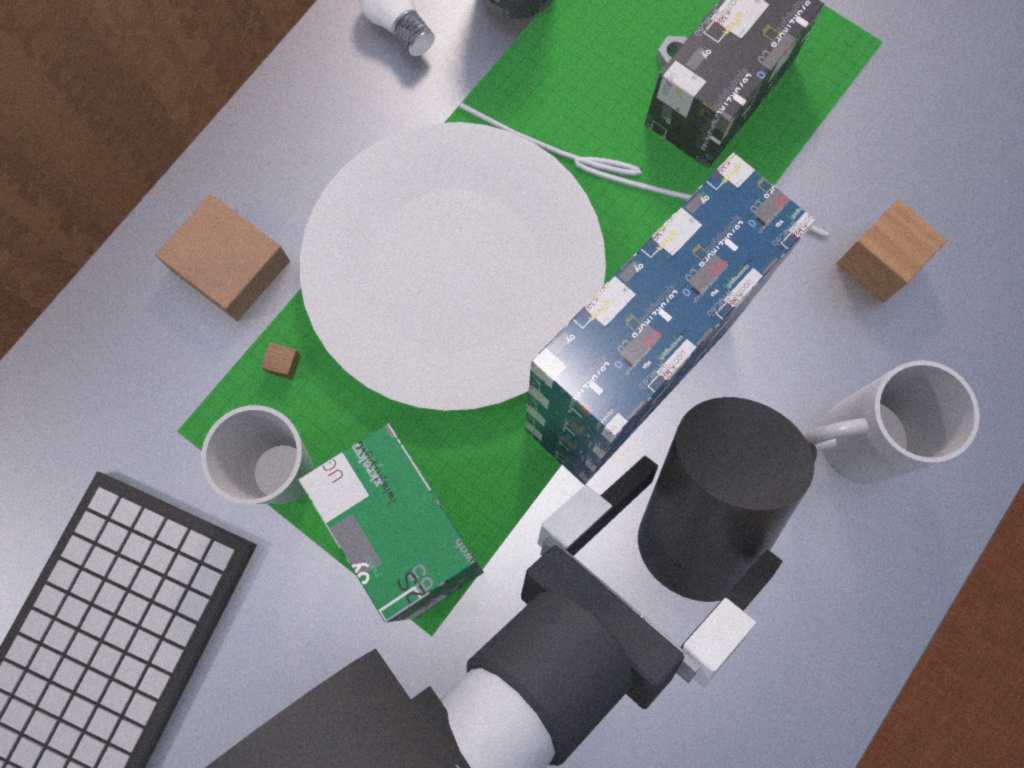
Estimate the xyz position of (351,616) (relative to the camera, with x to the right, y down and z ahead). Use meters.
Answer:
(-0.116, 0.168, 0.667)

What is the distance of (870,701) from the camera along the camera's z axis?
2.149ft

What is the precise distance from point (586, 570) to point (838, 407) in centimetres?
25.6

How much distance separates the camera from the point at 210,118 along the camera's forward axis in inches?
44.82

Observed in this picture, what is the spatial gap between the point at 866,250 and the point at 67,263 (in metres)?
0.868

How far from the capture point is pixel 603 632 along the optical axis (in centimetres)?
49.6

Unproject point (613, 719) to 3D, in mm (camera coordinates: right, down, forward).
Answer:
(72, 237, 652)

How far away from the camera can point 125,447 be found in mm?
696

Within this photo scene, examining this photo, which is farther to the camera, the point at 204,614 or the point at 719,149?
the point at 719,149

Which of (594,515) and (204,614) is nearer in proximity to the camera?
(594,515)

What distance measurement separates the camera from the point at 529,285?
722mm

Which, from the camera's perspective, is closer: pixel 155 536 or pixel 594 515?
pixel 594 515

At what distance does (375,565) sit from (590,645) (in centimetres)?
12.4

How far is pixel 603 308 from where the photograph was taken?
506mm

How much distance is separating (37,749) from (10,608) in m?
0.103

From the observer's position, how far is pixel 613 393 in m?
0.495

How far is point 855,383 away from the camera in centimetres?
70.9
